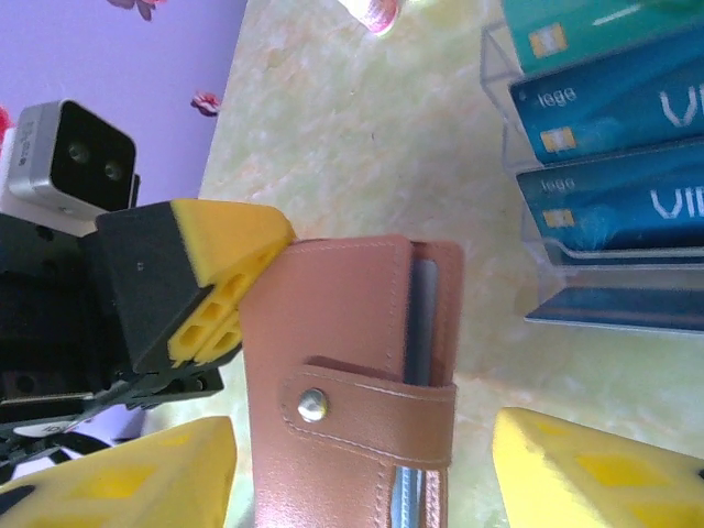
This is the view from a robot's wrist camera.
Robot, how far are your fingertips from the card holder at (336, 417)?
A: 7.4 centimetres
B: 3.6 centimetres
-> B
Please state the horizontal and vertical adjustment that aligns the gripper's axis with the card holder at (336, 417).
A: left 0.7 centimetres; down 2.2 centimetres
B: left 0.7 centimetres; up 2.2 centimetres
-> A
